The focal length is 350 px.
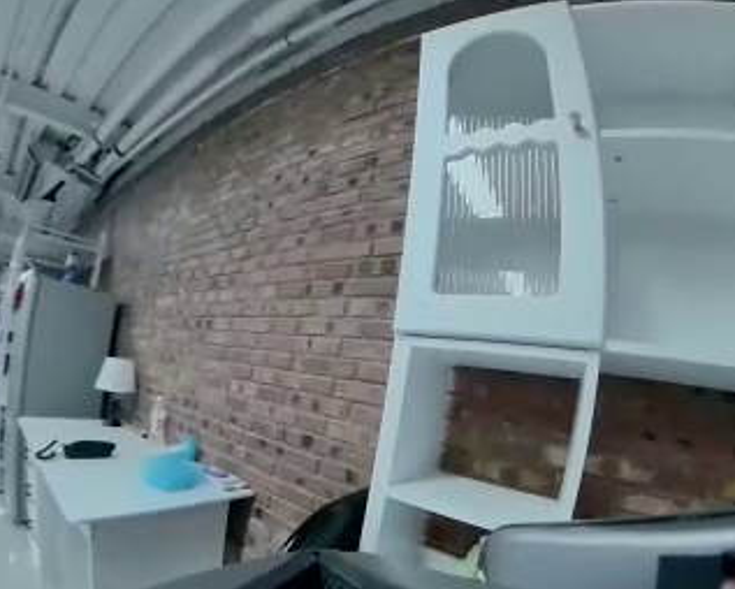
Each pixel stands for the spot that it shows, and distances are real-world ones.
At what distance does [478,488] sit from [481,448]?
0.15 meters

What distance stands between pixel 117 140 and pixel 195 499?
244.3cm

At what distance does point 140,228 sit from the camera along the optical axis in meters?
2.06

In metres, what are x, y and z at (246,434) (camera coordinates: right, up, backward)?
(-0.417, -0.480, -1.096)

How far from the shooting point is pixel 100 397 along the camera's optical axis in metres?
1.70

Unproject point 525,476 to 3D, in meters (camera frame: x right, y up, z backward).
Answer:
(0.350, -0.369, -0.661)

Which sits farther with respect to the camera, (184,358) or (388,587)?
(184,358)

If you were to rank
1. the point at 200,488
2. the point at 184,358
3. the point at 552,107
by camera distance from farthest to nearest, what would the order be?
1. the point at 184,358
2. the point at 200,488
3. the point at 552,107

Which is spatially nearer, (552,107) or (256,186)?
(552,107)

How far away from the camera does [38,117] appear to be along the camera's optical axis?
1.82 metres

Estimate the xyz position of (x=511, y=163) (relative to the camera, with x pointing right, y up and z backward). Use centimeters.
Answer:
(22.7, 21.2, -55.5)

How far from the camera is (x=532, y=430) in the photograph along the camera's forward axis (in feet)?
2.26

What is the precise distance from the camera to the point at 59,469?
753 mm

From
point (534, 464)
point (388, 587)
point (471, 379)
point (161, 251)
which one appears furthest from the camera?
point (161, 251)

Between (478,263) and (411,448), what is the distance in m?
0.33

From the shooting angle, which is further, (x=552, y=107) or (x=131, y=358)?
(x=131, y=358)

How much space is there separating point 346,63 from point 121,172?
233.5cm

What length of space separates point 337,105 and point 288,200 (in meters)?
0.41

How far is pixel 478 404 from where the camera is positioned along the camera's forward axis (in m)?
0.76

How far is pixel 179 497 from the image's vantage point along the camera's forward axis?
2.670 feet

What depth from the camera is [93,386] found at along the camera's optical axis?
1675mm

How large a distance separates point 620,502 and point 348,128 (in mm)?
1306

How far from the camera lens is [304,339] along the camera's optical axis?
3.536 feet
